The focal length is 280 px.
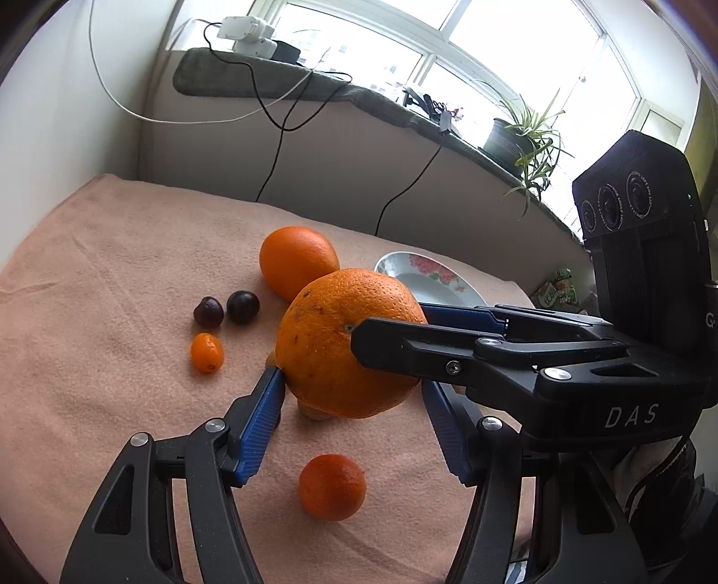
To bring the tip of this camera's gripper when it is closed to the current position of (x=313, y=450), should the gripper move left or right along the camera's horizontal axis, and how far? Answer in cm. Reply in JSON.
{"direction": "left", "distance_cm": 2.6}

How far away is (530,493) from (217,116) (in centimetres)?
66.5

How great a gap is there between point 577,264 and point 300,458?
3.585 ft

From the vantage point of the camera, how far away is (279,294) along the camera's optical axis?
0.230m

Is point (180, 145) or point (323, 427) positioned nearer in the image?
point (323, 427)

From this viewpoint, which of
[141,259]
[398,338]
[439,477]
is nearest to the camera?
[398,338]

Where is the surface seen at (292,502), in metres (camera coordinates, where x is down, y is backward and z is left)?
(0.122, -0.130, 0.037)

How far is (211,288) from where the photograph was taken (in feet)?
0.718

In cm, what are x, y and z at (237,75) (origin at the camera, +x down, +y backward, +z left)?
(-35.0, -29.8, 18.3)

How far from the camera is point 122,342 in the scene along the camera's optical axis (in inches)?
5.74

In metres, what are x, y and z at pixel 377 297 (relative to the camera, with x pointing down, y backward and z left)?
(-0.001, -0.113, -0.010)

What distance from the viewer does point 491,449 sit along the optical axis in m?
0.064

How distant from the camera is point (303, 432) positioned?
6.61 inches

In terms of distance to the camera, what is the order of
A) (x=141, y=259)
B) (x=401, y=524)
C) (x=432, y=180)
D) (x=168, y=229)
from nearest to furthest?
(x=401, y=524) → (x=141, y=259) → (x=168, y=229) → (x=432, y=180)

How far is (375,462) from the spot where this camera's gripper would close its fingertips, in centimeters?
9.2

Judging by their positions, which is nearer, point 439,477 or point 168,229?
point 439,477

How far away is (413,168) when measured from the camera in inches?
18.62

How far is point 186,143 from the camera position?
36.0 cm

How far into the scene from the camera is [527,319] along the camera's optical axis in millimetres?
124

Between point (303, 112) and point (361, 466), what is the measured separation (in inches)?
18.53

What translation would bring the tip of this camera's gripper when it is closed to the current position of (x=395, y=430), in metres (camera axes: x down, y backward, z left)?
(0.067, -0.065, -0.033)

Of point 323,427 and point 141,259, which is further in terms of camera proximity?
point 141,259

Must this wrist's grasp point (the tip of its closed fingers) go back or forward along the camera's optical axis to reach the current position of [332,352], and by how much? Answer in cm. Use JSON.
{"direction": "back", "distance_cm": 2.4}

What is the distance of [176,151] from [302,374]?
487 mm

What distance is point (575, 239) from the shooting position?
675mm

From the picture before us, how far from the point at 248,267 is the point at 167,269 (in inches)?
3.17

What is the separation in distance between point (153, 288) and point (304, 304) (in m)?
0.163
